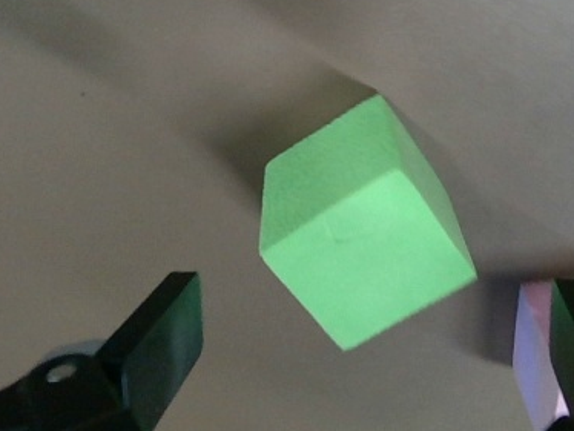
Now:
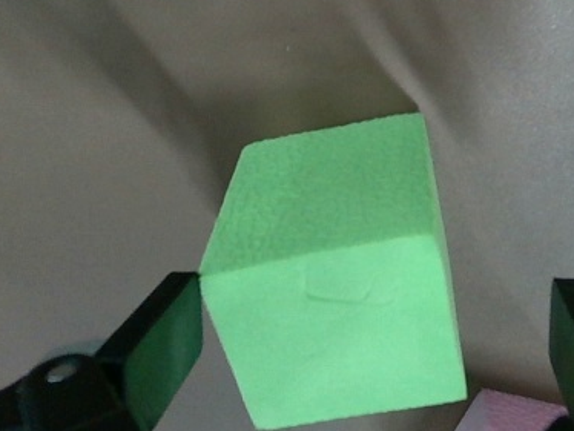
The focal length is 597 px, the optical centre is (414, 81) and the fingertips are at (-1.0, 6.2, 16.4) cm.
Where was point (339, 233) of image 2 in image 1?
[340, 192]
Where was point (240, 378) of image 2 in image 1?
[316, 315]
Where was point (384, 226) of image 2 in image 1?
[367, 176]
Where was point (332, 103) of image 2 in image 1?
[316, 109]
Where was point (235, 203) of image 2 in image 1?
[270, 201]
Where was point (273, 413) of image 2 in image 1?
[350, 333]
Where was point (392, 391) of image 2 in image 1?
[422, 289]
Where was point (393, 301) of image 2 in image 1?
[394, 223]
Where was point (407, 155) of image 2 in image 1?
[374, 126]
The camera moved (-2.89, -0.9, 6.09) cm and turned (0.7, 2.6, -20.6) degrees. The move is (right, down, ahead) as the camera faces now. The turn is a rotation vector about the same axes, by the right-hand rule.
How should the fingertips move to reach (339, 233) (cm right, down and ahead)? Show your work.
In image 1: (340, 192)
Lens distortion: small
With the camera's turn undone = (340, 192) rotated by (-0.7, -2.6, 20.6) degrees = (277, 162)
Disparity in y = 162 - 233 = -71 px
Pixels from centre = 162 - 81 = 81 px
Depth = (focal length * move down - pixels from centre * move ahead) / disparity = (597 * (-0.9) - 81 * 6.09) / (-71) = (-537.3 - 493.29) / (-71) = -1030.59 / (-71) = 14.5 cm
Right of the camera = (x - centre x) * depth / focal length = (339 - 414) * 14.5 / 597 = -1.8 cm
Down from the camera = (y - centre y) * depth / focal length = (233 - 81) * 14.5 / 597 = 3.7 cm
From the fingertips = (right, down, depth) - fingertips = (-1.8, 3.7, 14.5) - (-1.0, 6.2, 16.4) = (-0.8, -2.5, -1.9) cm
Between the fingers? no
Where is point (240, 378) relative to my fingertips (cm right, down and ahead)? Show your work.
In image 1: (316, 315)
Lens distortion: small
With the camera's turn undone = (316, 315) rotated by (-0.7, -2.6, 20.6) degrees = (209, 271)
Disparity in y = 271 - 378 = -107 px
Pixels from centre = 271 - 81 = 190 px
Depth = (focal length * move down - pixels from centre * move ahead) / disparity = (597 * (-0.9) - 190 * 6.09) / (-107) = (-537.3 - 1157.1) / (-107) = -1694.4 / (-107) = 15.8 cm
Right of the camera = (x - centre x) * depth / focal length = (240 - 414) * 15.8 / 597 = -4.6 cm
Down from the camera = (y - centre y) * depth / focal length = (378 - 81) * 15.8 / 597 = 7.9 cm
From the fingertips = (right, down, depth) - fingertips = (-4.6, 7.9, 15.8) - (-1.0, 6.2, 16.4) = (-3.6, 1.7, -0.6) cm
Between the fingers? maybe
